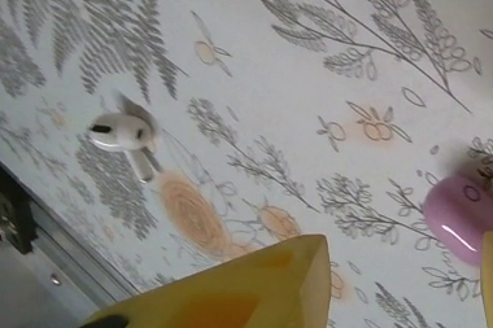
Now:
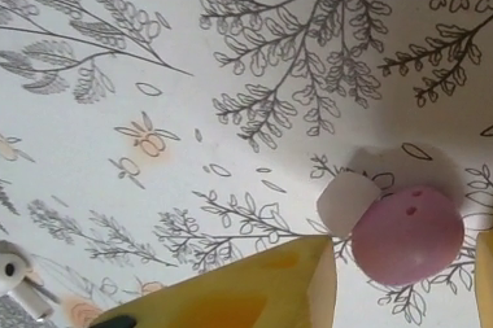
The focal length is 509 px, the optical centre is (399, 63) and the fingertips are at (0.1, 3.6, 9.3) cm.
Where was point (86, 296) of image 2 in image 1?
[195, 182]
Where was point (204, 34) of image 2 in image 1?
out of view
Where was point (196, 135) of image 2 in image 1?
[432, 149]
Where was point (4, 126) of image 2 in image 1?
[220, 38]
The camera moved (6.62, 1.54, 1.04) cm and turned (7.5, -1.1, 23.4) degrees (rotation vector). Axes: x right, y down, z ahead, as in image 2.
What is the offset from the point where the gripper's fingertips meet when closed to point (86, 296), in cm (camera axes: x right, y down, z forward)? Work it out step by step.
Same point in image 1: (195, 182)
Lens distortion: small
Without the rotation = (195, 182) rotated by (-7.5, 1.1, -23.4) degrees = (276, 326)
Parallax in x = 276 - 86 = 190 px
Pixels from centre = 276 - 399 = -123 px
Depth = (focal length * move right - pixels from centre * move ahead) / parallax = (509 * 6.62 - (-123) * 1.04) / 190 = (3369.58 - (-127.92)) / 190 = 3497.5 / 190 = 18.4 cm
Right of the camera ≈ -11.5 cm
Down from the camera ≈ 8.6 cm
Offset = (right, down, depth) - fingertips = (-11.5, 8.6, 18.4) - (0.1, 3.6, 9.3) = (-11.6, 5.0, 9.1) cm
Between the fingers? no
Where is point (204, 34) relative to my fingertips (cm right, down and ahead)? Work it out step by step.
Same point in image 1: out of view, so can't triangulate
Depth ≈ 9.5 cm
Right of the camera = (x - centre x) * depth / focal length = (204 - 399) * 9.5 / 509 = -3.6 cm
Down from the camera = (y - centre y) * depth / focal length = (34 - 63) * 9.5 / 509 = -0.5 cm
Offset = (right, down, depth) - fingertips = (-3.6, -0.5, 9.5) - (0.1, 3.6, 9.3) = (-3.7, -4.1, 0.2) cm
Between the fingers? no
